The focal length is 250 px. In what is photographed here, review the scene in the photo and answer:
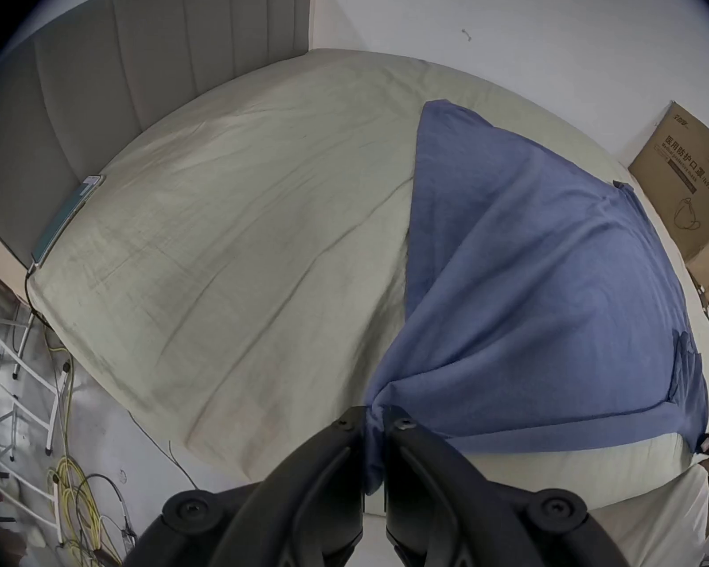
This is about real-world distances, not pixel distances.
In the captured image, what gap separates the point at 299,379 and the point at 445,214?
17.9 cm

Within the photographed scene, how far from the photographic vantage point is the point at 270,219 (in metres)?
0.189

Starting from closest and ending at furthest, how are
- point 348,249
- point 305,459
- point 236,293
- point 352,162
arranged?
point 305,459, point 236,293, point 348,249, point 352,162

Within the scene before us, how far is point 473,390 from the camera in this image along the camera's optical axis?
13.7 cm

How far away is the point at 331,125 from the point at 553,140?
0.517 metres

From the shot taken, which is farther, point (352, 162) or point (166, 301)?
point (352, 162)

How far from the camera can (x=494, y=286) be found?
17.2cm

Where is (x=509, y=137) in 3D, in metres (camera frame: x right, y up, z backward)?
(0.243, 0.245, -0.314)

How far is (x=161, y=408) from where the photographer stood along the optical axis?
11.2 centimetres

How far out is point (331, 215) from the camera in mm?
195

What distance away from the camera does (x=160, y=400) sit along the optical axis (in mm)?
114

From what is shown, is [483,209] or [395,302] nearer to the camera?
[395,302]

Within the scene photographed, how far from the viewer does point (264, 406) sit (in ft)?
0.396

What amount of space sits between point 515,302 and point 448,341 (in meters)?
0.068

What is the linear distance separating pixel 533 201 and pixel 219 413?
1.139ft

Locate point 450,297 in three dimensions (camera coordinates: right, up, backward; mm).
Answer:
(66, -9, -165)

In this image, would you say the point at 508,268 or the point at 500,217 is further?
the point at 500,217

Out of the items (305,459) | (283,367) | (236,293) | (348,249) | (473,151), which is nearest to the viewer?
(305,459)

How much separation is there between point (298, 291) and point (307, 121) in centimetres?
25.8

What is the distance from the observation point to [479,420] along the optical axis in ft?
0.431

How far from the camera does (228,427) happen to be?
0.112 metres

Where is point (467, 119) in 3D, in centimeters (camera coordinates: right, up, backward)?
(17.1, 26.5, -32.2)

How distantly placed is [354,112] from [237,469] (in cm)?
40.7
